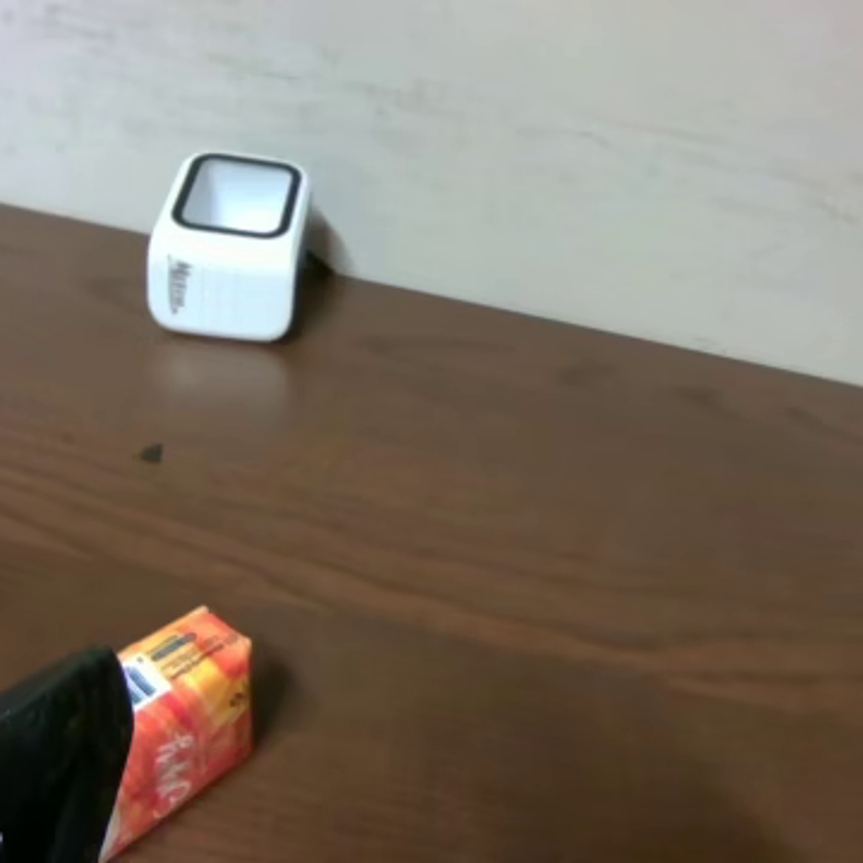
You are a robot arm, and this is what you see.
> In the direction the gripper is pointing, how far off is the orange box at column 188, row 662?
It's 10.1 cm.
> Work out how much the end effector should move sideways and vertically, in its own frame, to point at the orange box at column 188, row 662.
It's 9.2 cm to the left and 8.2 cm down in the gripper's frame.
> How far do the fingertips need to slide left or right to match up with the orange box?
Around 9.2 cm to the left.
